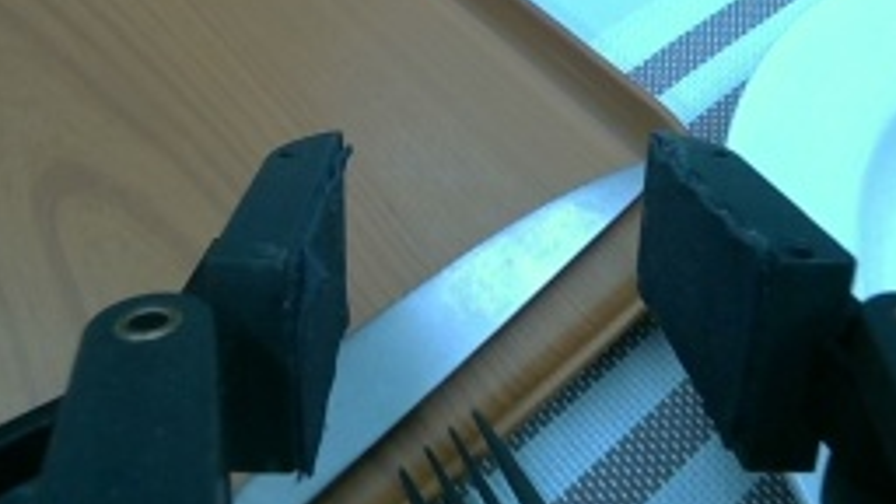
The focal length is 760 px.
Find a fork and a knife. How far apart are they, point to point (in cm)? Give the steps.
Fork: at (512, 474), depth ≈ 14.0 cm
Knife: at (414, 341), depth ≈ 15.6 cm
Difference in the image plane ≈ 2.8 cm
Depth difference = 15.6 - 14.0 = 1.6 cm
Straight-line distance = √(difference in the image plane² + depth difference²) = √(2.8² + 1.6²) = 3.2 cm
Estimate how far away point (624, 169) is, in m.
0.18
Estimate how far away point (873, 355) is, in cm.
6.5
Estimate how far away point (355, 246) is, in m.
0.17
